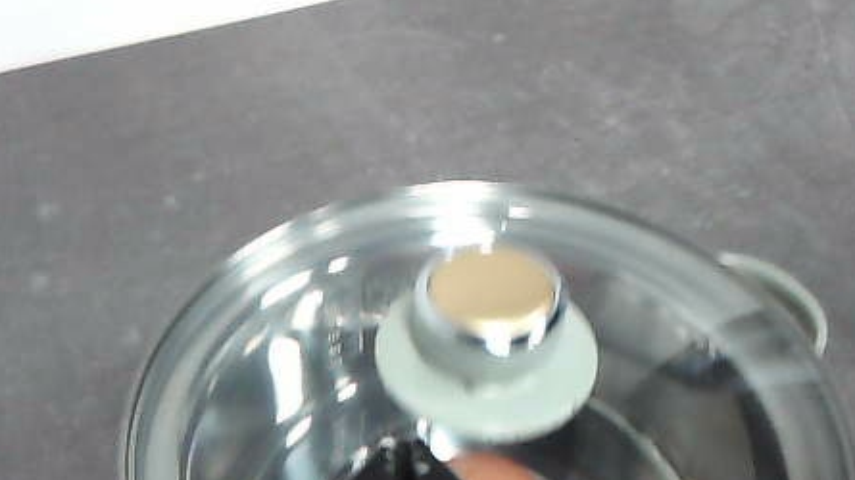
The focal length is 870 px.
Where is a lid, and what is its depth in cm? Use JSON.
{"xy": [540, 329], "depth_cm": 25.0}
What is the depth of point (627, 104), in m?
0.666
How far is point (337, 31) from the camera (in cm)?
75.1
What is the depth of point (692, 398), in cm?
34.4
